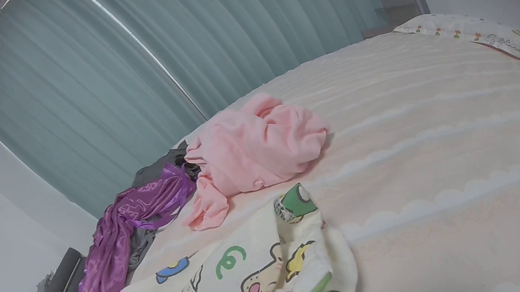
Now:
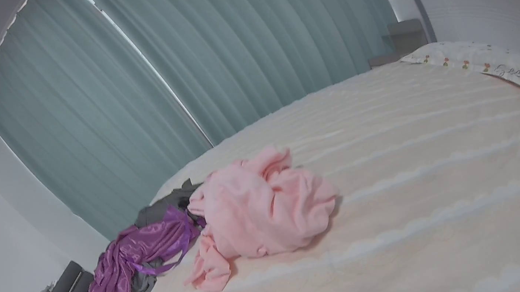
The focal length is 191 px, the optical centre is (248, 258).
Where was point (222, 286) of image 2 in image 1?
[220, 221]
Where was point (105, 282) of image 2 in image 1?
[104, 242]
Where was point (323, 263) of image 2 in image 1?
[317, 182]
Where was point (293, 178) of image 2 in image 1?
[285, 111]
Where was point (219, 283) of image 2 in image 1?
[217, 219]
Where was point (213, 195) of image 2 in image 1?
[209, 135]
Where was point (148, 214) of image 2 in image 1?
[145, 174]
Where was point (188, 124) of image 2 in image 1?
[181, 101]
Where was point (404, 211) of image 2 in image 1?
[391, 136]
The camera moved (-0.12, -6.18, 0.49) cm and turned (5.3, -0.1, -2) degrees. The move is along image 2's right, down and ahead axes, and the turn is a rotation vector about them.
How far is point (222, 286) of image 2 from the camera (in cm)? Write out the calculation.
Same point in image 1: (220, 221)
Lens distortion: small
With the camera's turn undone = (220, 221) rotated by (-5.3, 0.1, 2) degrees = (222, 238)
Disparity in y = 238 − 286 = -48 px
Pixels from centre = 238 − 258 = -20 px
Depth = (focal length × move down − pixels from centre × move ahead) / disparity = (191 × (-6.18) − (-20) × 0.49) / (-48) = (-1180.38 − (-9.8)) / (-48) = -1170.58 / (-48) = 24.4 cm
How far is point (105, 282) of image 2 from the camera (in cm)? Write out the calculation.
Same point in image 1: (104, 242)
Lens distortion: too large to triangulate
Depth by eye ≈ 33.2 cm
